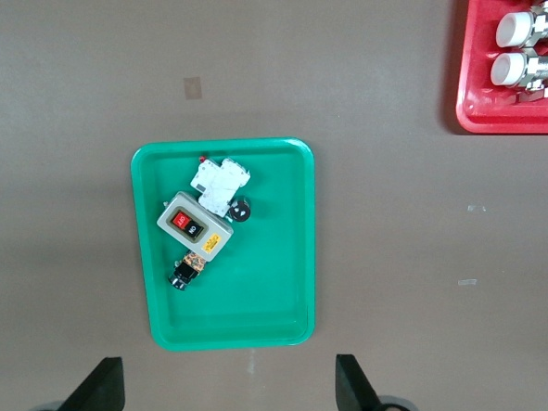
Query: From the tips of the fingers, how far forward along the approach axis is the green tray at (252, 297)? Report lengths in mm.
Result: Around 429 mm forward.
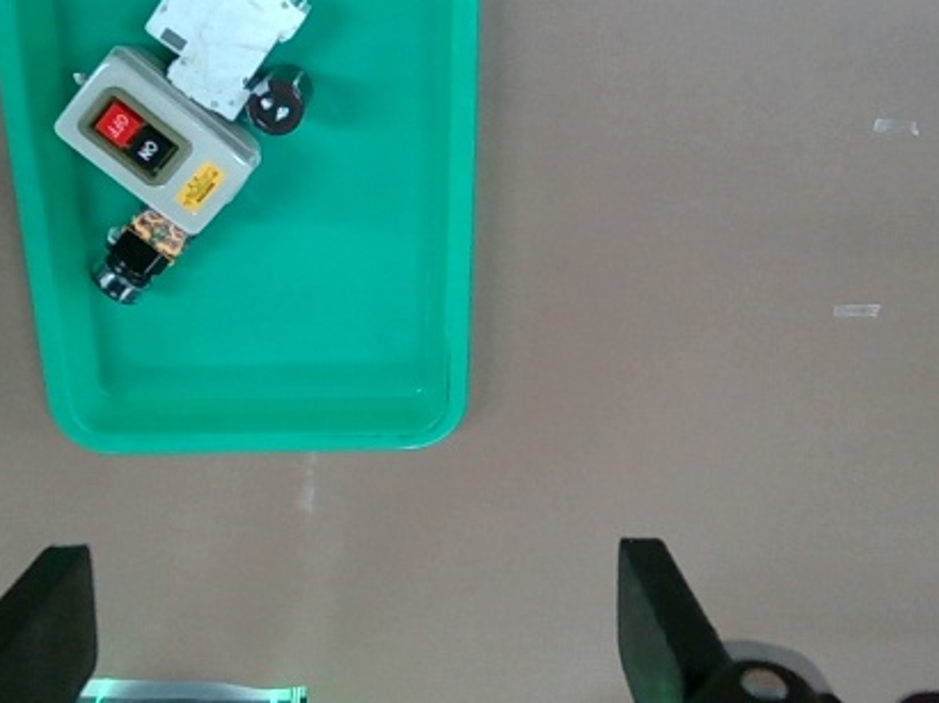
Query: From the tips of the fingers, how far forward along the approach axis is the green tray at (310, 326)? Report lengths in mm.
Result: Around 413 mm forward.
